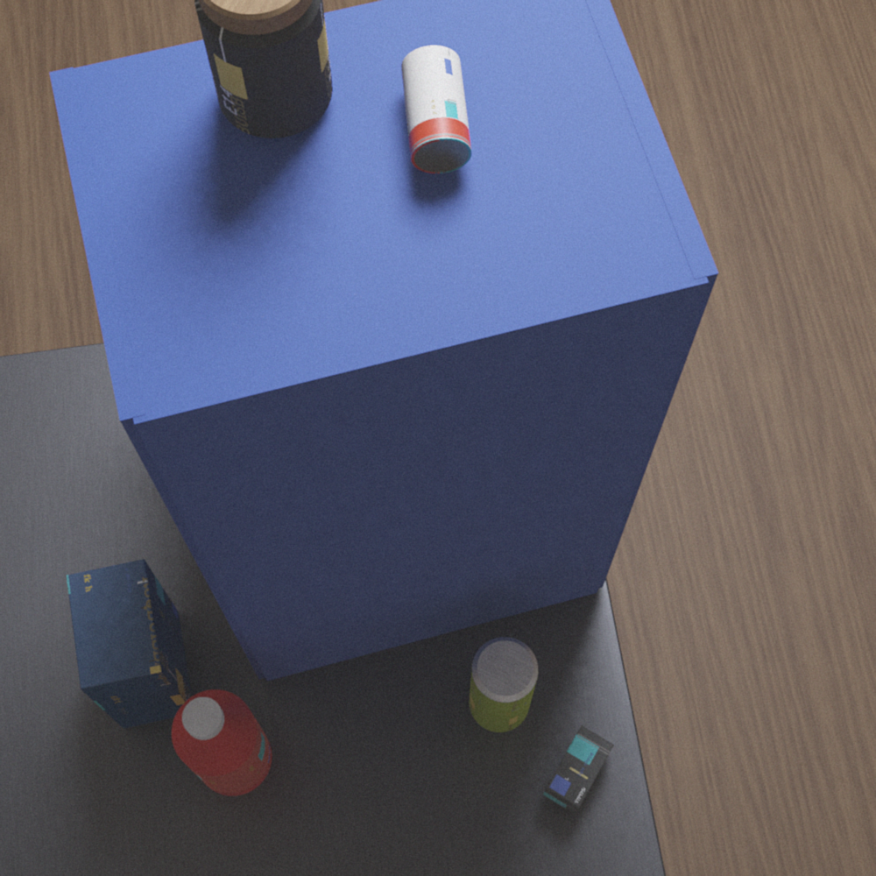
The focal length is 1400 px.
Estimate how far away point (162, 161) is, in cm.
77.2
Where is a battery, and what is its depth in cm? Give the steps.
Location: (435, 109)
Endpoints: (427, 47), (443, 173)
Size in the image = √((443 - 427)² + (173 - 47)²) = 127 px
Real size ≈ 6.8 cm
Distance from the camera = focal length × real size / size in the image = 1400 × 6.8 / 127 = 75.0 cm
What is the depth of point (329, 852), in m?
1.193
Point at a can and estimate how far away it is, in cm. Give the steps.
Location: (502, 683)
Endpoints: (470, 682), (533, 687)
Size in the image = √((533 - 470)² + (687 - 682)²) = 63 px
Real size ≈ 5.0 cm
Distance from the camera = focal length × real size / size in the image = 1400 × 5.0 / 63 = 111.1 cm
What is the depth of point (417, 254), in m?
0.749
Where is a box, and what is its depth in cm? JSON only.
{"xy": [128, 643], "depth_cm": 110.0}
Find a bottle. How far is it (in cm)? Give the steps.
Location: (222, 742)
Endpoints: (193, 771), (252, 713)
Size in the image = √((252 - 193)² + (771 - 713)²) = 83 px
Real size ≈ 6.3 cm
Distance from the camera = focal length × real size / size in the image = 1400 × 6.3 / 83 = 106.3 cm
